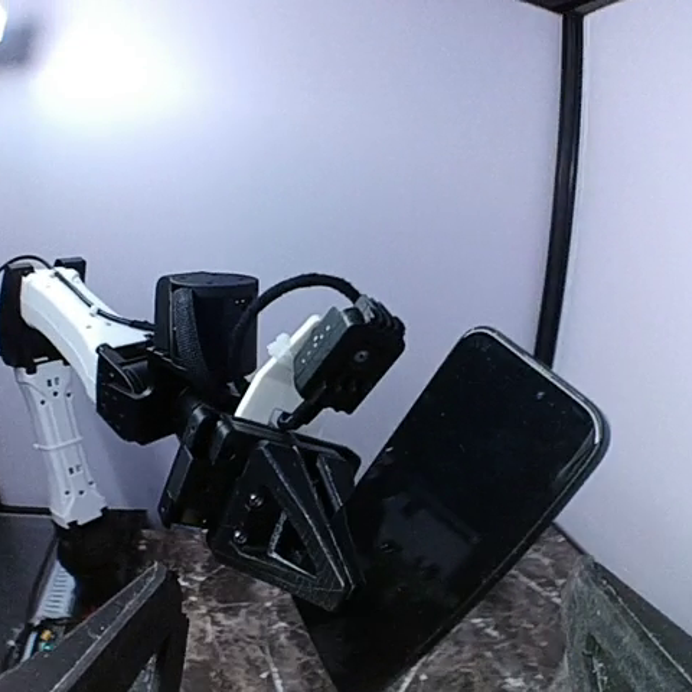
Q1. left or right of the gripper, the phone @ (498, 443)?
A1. right

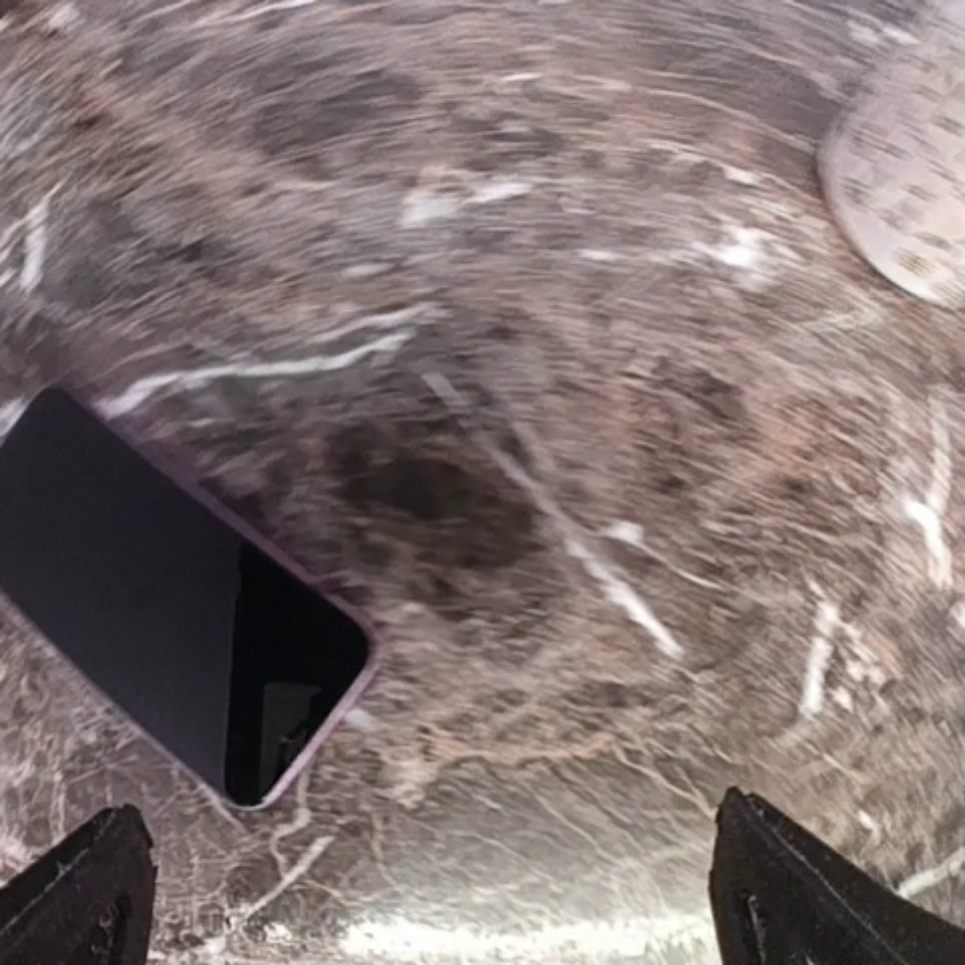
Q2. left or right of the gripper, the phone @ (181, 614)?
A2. left

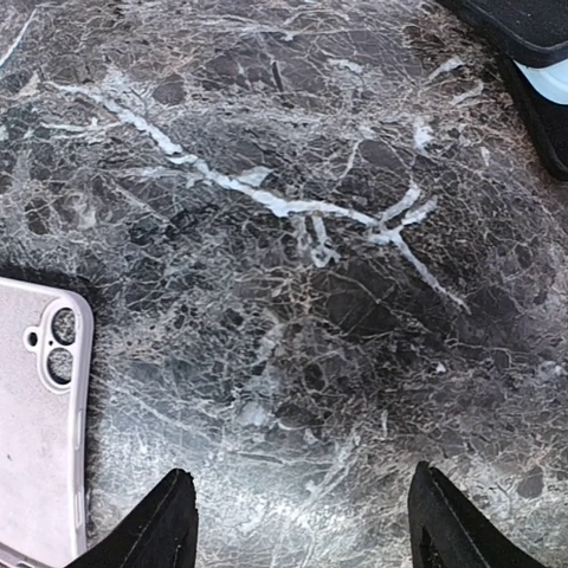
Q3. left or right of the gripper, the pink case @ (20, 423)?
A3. left

